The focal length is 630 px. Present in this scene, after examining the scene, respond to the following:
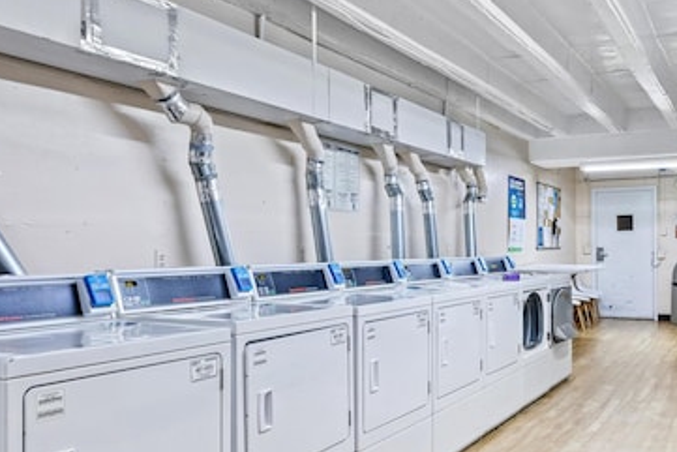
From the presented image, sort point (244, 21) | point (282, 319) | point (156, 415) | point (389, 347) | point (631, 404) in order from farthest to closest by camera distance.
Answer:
point (631, 404), point (244, 21), point (389, 347), point (282, 319), point (156, 415)

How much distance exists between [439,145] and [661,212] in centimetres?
563

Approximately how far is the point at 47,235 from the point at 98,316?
1.42 feet

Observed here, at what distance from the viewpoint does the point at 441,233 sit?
204 inches

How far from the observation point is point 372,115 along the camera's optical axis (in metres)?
3.80

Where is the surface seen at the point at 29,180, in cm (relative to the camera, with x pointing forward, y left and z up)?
(248, 109, 16)

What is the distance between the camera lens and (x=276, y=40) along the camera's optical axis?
3550 millimetres

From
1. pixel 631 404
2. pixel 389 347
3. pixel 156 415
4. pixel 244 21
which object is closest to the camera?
pixel 156 415

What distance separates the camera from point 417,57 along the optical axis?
3.82 meters

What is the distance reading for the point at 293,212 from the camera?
3617 millimetres

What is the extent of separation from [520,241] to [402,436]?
4.29 metres

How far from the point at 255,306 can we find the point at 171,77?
97 cm

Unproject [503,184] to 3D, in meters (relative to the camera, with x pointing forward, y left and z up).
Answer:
(6.33, -1.71, 0.43)

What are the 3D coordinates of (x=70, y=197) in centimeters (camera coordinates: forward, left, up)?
(260, 100, 10)

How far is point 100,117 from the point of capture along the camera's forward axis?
2729 millimetres

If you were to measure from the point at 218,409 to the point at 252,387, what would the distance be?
15 cm

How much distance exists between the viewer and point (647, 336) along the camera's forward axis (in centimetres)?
715

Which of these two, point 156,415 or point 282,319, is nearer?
point 156,415

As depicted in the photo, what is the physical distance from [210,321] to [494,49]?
3.04m

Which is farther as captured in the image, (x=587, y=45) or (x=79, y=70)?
(x=587, y=45)

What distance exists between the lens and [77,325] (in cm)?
216

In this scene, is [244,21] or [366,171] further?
[366,171]

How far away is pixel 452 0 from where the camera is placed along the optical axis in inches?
123
